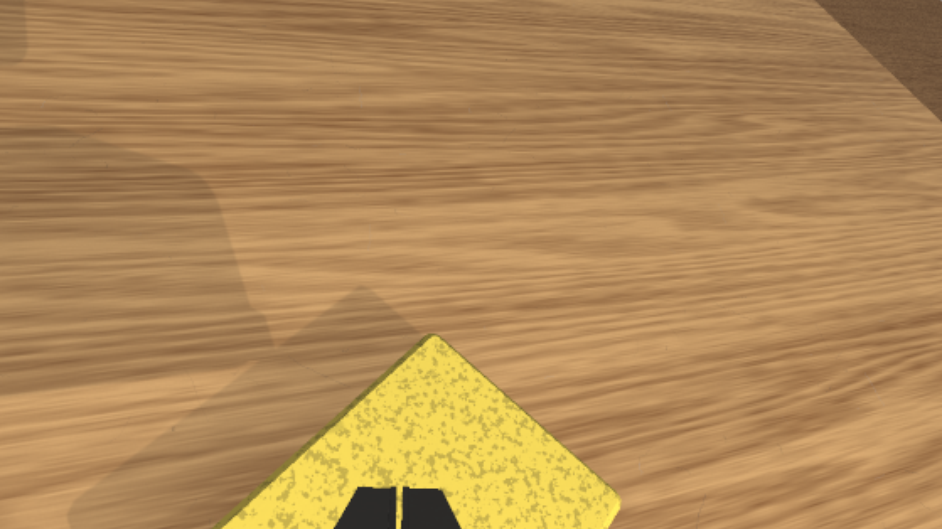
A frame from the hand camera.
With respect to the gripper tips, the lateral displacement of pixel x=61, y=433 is 9 cm to the left.
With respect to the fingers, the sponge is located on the left.
